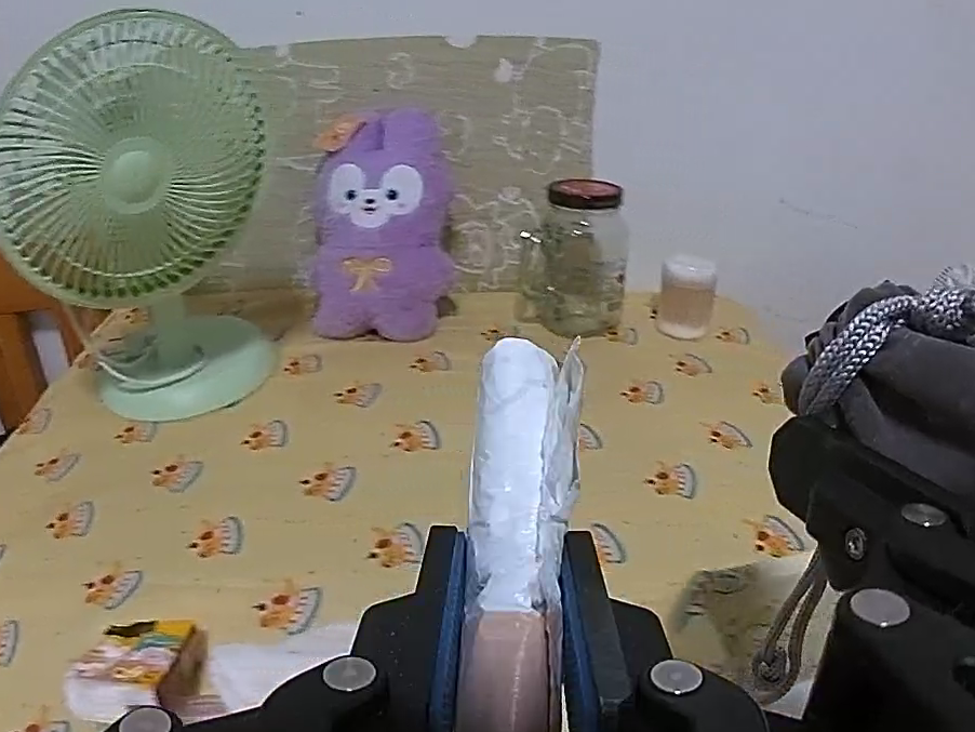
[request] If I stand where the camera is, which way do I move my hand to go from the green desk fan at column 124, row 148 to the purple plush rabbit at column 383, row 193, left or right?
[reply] Right.
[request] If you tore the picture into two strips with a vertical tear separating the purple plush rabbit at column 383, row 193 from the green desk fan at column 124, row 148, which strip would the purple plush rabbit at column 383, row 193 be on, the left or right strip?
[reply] Right.
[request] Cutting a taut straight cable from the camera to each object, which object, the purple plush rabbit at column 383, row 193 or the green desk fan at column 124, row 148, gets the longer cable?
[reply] The purple plush rabbit.
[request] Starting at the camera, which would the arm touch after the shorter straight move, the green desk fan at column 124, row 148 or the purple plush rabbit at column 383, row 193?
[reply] The green desk fan.
